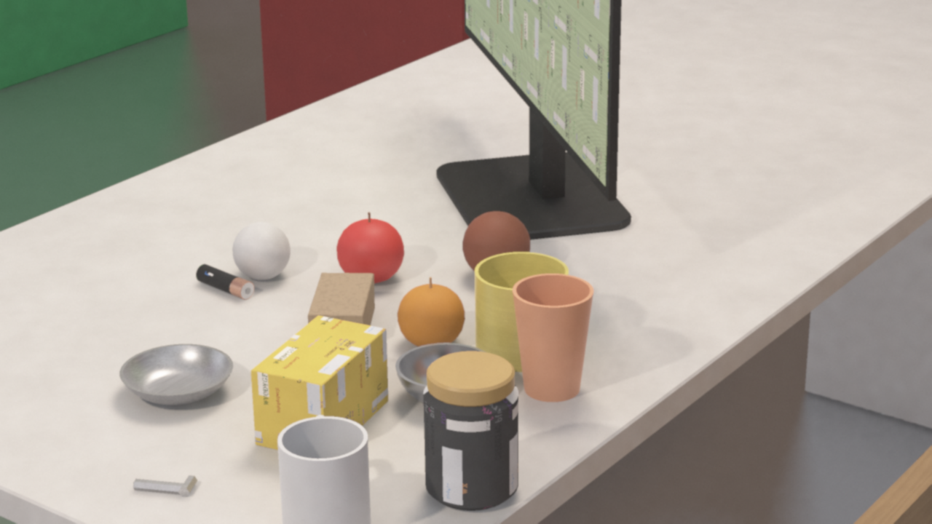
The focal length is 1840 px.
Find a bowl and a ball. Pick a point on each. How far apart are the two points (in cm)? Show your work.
Bowl: pixel (176, 373), depth ≈ 161.3 cm
Ball: pixel (261, 250), depth ≈ 177.1 cm
Gap in the image plane ≈ 12.3 cm
Depth gap = 177.1 - 161.3 = 15.8 cm
Distance = √(gap in the image plane² + depth gap²) = √(12.3² + 15.8²) = 20.0 cm
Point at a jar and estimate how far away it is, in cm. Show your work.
Position in the image: (471, 431)
Edges: (470, 351), (470, 510)
Apparent size = 510 - 351 = 159 px
Real size ≈ 12.1 cm
Depth = focal length × real size / apparent size = 1840 × 12.1 / 159 = 140.0 cm
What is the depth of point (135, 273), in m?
1.822
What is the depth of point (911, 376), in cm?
275.3
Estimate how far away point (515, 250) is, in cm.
176.5
